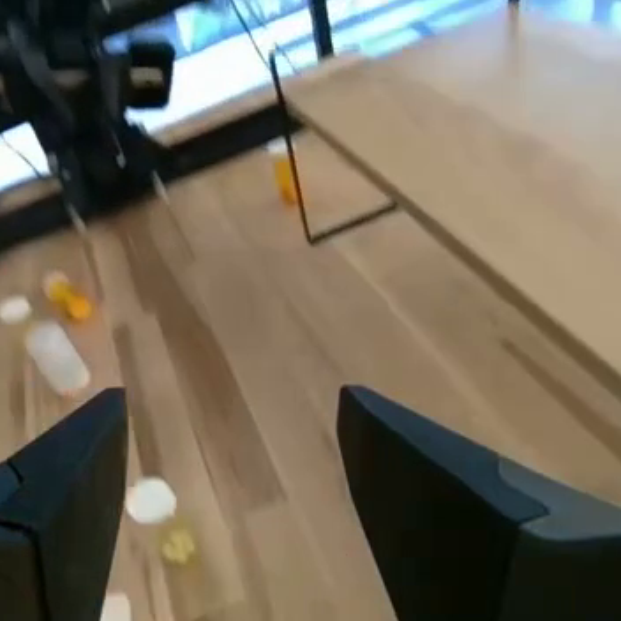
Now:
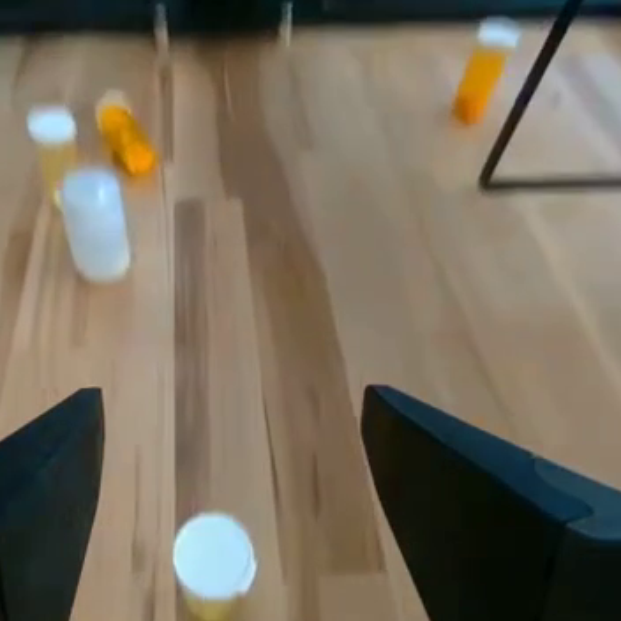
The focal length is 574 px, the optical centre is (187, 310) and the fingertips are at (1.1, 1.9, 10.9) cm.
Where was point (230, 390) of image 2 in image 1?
[170, 431]
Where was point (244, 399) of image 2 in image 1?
[181, 433]
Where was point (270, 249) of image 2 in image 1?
[180, 338]
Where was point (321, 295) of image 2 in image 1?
[219, 354]
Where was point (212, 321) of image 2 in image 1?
[151, 394]
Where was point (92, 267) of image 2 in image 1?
[64, 385]
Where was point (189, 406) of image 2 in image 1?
[146, 449]
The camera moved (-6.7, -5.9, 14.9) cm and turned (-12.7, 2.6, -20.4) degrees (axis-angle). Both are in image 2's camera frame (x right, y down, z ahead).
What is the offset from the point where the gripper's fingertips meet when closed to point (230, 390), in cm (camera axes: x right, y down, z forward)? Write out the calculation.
In image 1: (170, 431)
Lens distortion: small
Without the rotation = (170, 431) rotated by (12.7, -2.6, 20.4) degrees = (127, 287)
Parallax in x = 127 − 230 = -103 px
Pixels from centre = 127 − 187 = -60 px
Depth = (focal length × move right − pixels from centre × move ahead) / parallax = (574 × (-6.7) − (-60) × 14.9) / (-103) = (-3845.8 − (-894)) / (-103) = -2951.8 / (-103) = 28.7 cm
Right of the camera = (x − centre x) × depth / focal length = (230 − 187) × 28.7 / 574 = 2.1 cm
Down from the camera = (y − centre y) × depth / focal length = (390 − 310) × 28.7 / 574 = 4.0 cm
From the fingertips = (right, down, depth) − fingertips = (2.1, 4.0, 28.7) − (1.1, 1.9, 10.9) = (1.0, 2.1, 17.8) cm
Between the fingers? no
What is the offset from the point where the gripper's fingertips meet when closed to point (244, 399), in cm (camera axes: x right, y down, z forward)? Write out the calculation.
In image 1: (181, 433)
Lens distortion: small
Without the rotation = (181, 433) rotated by (12.7, -2.6, 20.4) degrees = (136, 293)
Parallax in x = 136 − 244 = -108 px
Pixels from centre = 136 − 187 = -51 px
Depth = (focal length × move right − pixels from centre × move ahead) / parallax = (574 × (-6.7) − (-51) × 14.9) / (-108) = (-3845.8 − (-759.9)) / (-108) = -3085.9 / (-108) = 28.6 cm
Right of the camera = (x − centre x) × depth / focal length = (244 − 187) × 28.6 / 574 = 2.8 cm
Down from the camera = (y − centre y) × depth / focal length = (399 − 310) × 28.6 / 574 = 4.4 cm
From the fingertips = (right, down, depth) − fingertips = (2.8, 4.4, 28.6) − (1.1, 1.9, 10.9) = (1.7, 2.5, 17.7) cm
Between the fingers? no
